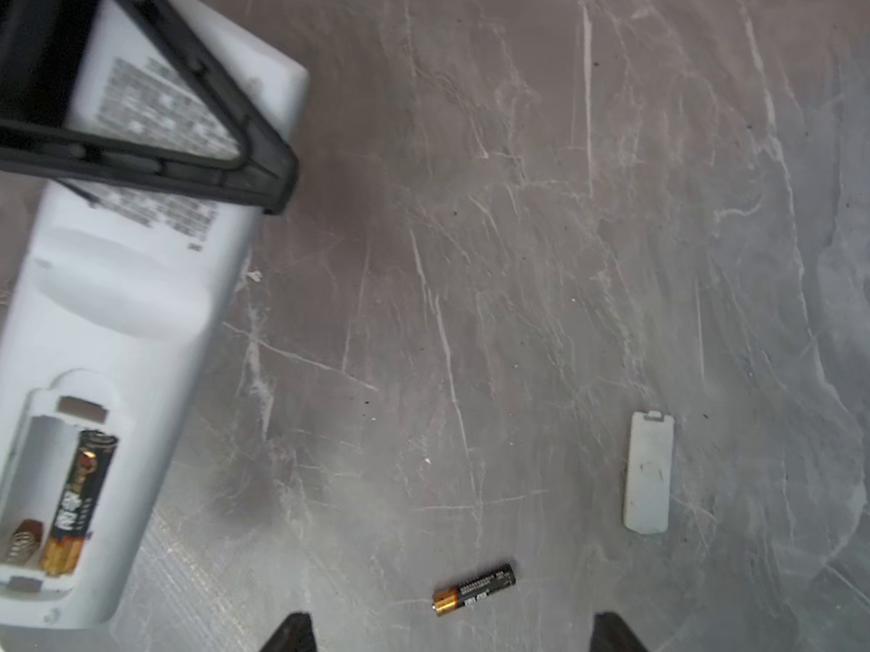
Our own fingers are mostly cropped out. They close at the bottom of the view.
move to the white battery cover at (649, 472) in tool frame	107 mm right, then 74 mm down, then 142 mm forward
